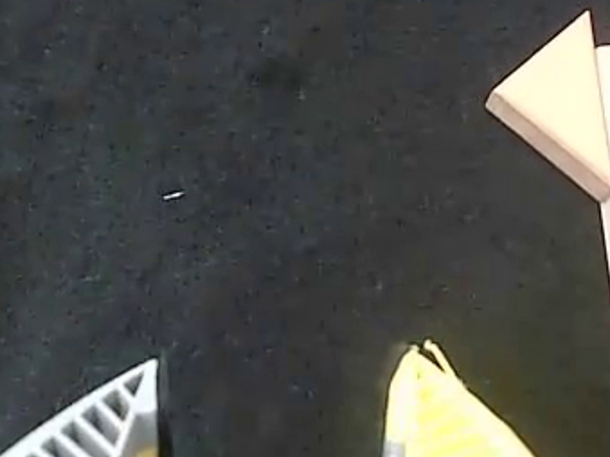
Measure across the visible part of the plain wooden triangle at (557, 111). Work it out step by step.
Physical span ≈ 2.3 cm
Endpoints: (499, 119), (602, 105)
Apparent span = √((602 - 499)² + (119 - 105)²) = 104 px
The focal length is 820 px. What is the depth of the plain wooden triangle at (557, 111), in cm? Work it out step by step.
Depth = focal length · physical span / apparent span = 820 · 2.3 / 104 = 18.1 cm
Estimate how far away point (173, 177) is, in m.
0.190
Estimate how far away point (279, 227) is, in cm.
18.5
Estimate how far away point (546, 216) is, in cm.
18.5
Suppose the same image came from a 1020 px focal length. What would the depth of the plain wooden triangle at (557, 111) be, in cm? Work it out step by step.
Depth = focal length · physical span / apparent span = 1020 · 2.3 / 104 = 22.6 cm
